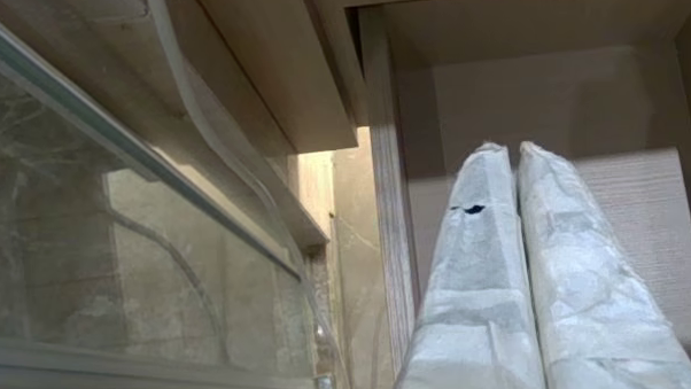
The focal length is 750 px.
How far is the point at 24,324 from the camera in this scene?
1.019 feet

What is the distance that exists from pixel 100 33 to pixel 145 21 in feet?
0.071

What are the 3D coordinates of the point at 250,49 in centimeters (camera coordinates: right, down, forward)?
(-6.1, -9.3, 49.7)

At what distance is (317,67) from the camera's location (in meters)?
0.529

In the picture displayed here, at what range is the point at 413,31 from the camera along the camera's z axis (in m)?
0.568

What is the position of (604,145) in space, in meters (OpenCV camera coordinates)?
(0.213, -0.040, 0.598)

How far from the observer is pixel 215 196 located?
0.531 meters

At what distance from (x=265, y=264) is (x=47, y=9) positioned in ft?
1.205

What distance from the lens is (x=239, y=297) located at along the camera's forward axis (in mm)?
574

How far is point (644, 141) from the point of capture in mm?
594

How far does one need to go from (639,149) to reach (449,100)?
0.164 meters

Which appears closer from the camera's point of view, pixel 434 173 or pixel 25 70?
pixel 25 70

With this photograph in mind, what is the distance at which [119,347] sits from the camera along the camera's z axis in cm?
37.2

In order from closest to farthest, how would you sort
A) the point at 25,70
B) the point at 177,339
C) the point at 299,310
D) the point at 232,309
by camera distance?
1. the point at 25,70
2. the point at 177,339
3. the point at 232,309
4. the point at 299,310

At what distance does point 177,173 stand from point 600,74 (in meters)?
0.359

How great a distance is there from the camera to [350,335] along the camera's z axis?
834mm

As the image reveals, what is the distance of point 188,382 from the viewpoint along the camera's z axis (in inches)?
17.35

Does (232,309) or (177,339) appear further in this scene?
(232,309)

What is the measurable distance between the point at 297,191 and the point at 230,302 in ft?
0.451

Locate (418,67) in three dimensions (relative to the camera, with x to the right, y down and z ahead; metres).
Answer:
(0.061, -0.107, 0.632)

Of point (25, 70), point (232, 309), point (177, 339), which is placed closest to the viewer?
point (25, 70)

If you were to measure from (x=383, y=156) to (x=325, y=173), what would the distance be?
0.353 meters
